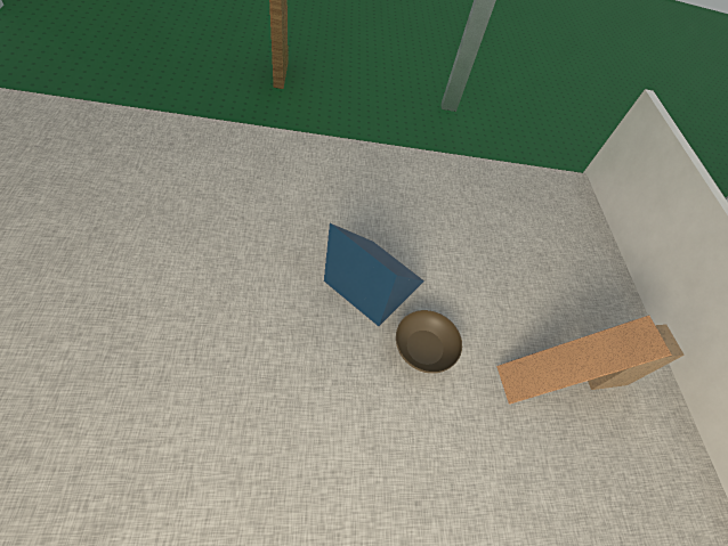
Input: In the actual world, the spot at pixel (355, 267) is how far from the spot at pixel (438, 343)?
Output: 7.4 inches
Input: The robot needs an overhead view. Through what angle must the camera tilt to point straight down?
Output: 36 deg
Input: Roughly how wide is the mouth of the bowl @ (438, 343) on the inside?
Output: 4.1 inches
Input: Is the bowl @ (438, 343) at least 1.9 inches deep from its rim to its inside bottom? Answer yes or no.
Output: no
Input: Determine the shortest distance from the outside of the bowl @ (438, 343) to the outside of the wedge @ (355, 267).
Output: 1.0 inches
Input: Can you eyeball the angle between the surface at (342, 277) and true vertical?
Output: 0 deg
